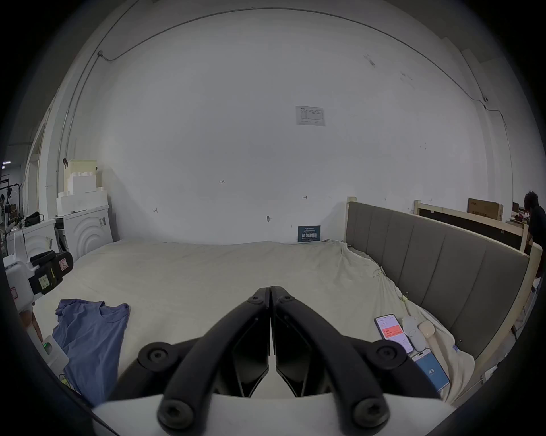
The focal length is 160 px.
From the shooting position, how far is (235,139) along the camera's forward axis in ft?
3.52

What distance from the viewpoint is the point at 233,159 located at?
1.10 m

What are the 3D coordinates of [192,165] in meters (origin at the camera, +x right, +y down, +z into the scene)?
(-0.617, -0.407, 1.102)

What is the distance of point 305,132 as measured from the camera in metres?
1.07

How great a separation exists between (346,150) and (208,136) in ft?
3.49

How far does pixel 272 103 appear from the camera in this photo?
3.353ft

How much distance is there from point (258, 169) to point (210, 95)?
2.527ft

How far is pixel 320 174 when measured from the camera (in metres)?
1.13

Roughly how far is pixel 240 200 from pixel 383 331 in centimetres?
111.1

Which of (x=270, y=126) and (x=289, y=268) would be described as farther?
(x=270, y=126)

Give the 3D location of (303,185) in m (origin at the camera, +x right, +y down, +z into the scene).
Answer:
(0.220, -0.240, 1.146)

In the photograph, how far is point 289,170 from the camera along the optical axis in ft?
3.69

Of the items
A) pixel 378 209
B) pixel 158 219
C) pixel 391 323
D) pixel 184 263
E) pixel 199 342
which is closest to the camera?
pixel 199 342

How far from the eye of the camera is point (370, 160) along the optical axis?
3.633 ft

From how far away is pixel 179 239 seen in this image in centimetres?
120.3

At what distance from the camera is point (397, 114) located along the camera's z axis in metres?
1.00

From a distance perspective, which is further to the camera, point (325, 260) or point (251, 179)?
point (251, 179)

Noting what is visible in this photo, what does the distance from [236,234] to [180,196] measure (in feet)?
1.80

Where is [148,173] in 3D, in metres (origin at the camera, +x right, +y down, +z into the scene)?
(-1.085, -0.391, 1.098)

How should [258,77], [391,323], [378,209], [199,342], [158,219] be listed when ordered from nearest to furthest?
[199,342] → [391,323] → [378,209] → [258,77] → [158,219]

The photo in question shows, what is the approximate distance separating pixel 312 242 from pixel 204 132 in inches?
46.28

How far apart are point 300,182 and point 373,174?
2.079ft

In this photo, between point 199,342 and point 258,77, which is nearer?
point 199,342
